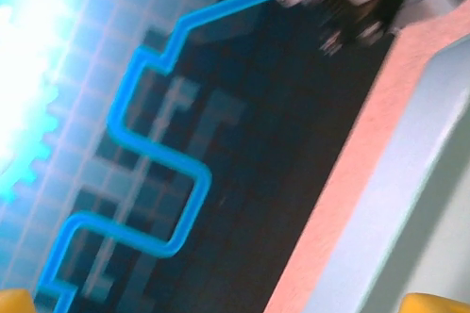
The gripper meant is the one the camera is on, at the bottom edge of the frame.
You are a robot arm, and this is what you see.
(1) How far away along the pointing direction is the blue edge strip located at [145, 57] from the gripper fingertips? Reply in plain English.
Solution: The remaining forward travel before the fingers are even with the blue edge strip located at [145, 57] is 40.0 cm.
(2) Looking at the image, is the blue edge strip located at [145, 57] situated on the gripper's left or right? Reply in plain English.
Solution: The side of the gripper that the blue edge strip located at [145, 57] is on is the left.
